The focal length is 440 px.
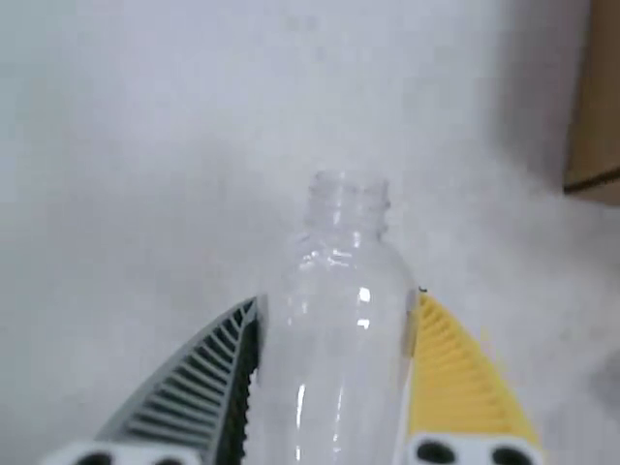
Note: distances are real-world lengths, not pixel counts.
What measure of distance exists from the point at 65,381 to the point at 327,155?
154mm

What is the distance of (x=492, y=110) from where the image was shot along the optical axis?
0.197m

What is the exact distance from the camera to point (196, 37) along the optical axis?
0.666 feet

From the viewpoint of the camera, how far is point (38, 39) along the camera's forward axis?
207mm

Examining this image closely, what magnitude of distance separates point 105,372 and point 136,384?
0.048 ft

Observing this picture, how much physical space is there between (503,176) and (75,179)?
19.2cm

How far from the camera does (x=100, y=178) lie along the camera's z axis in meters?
0.200

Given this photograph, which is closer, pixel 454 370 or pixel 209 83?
pixel 454 370

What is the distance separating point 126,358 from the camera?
0.635ft

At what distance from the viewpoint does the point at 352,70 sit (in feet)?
0.658

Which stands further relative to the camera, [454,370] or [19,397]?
[19,397]

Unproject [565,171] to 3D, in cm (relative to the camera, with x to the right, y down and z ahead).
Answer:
(11.1, -2.8, 19.2)

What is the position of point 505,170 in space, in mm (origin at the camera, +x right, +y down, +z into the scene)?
(86, -29, 194)

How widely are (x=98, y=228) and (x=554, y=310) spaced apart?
20.3 centimetres

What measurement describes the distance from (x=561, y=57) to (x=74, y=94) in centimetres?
22.3

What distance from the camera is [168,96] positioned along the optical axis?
201mm

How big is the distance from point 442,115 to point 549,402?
13.1 centimetres

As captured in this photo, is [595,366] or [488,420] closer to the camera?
[488,420]

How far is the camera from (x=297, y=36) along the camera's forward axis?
201mm

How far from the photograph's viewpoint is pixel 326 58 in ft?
0.659

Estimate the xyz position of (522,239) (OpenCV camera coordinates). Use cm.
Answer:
(9.2, 0.2, 19.1)
